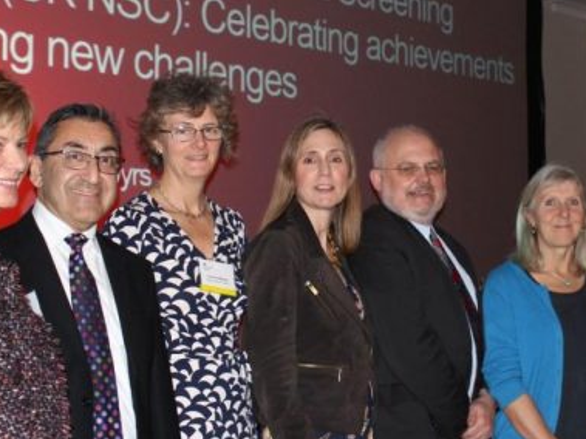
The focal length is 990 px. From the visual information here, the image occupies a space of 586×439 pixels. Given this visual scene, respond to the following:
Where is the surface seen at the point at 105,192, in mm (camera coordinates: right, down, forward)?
(-430, -62, 2297)

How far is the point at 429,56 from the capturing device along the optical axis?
489 cm

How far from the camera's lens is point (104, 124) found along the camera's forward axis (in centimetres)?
238

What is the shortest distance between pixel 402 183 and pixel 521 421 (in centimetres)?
84

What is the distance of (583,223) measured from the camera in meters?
3.21

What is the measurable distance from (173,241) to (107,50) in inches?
48.6

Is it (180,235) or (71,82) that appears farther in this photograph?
(71,82)

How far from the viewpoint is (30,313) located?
5.82 feet

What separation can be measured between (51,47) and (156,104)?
85 centimetres

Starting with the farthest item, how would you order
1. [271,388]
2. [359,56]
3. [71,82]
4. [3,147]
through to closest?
[359,56] → [71,82] → [271,388] → [3,147]

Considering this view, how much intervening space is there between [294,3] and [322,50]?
24cm

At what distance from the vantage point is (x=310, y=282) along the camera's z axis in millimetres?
2783

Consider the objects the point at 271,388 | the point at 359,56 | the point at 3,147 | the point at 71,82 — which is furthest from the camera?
the point at 359,56

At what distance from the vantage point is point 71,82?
3.53 meters

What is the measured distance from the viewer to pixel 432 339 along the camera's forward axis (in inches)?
118

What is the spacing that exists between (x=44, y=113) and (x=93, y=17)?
40 centimetres

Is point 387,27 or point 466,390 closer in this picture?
point 466,390

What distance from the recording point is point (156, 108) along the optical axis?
9.21 ft

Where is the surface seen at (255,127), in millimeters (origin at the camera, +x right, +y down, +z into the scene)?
(-152, -376, 4080)

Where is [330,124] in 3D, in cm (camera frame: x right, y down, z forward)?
(11, -28, 298)

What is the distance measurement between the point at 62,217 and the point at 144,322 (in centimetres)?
30

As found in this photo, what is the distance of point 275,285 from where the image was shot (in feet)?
8.88

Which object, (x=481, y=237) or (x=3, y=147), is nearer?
(x=3, y=147)
